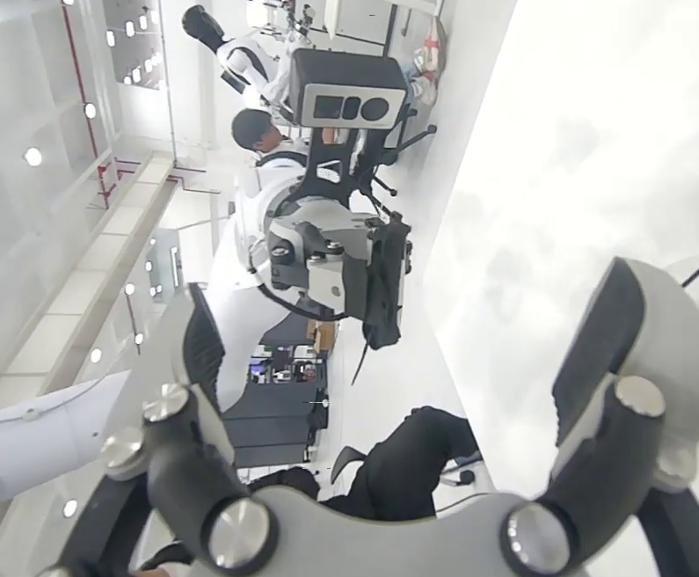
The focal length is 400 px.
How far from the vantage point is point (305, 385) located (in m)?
4.477

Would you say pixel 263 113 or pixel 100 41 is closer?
pixel 263 113

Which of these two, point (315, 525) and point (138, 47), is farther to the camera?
point (138, 47)

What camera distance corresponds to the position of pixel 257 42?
2549 millimetres

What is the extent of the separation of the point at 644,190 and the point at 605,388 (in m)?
0.223

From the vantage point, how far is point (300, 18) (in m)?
2.712

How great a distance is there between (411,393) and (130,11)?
6.658 metres

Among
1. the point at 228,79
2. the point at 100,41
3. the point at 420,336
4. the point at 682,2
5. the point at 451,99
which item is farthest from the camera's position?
the point at 100,41

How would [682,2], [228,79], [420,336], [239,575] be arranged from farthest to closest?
[228,79] > [420,336] > [682,2] > [239,575]

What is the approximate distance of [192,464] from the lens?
0.073 meters

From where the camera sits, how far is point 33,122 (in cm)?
500.4

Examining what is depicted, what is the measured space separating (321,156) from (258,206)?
0.274 feet

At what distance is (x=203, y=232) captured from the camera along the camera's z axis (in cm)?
642.5

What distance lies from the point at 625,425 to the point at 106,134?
739.1 cm

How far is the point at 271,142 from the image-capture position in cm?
218.8

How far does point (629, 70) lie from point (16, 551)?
569.9 cm

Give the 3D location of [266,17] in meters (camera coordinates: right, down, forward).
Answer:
(-1.192, -4.012, 5.597)

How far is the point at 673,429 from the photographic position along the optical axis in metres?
0.070

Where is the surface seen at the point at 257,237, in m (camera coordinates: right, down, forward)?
(-0.073, -0.044, 0.329)

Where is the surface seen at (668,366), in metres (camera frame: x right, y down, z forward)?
(0.061, 0.015, 0.070)

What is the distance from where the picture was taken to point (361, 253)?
0.242 m

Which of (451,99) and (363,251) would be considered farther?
(451,99)

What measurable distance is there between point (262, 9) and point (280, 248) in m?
6.867
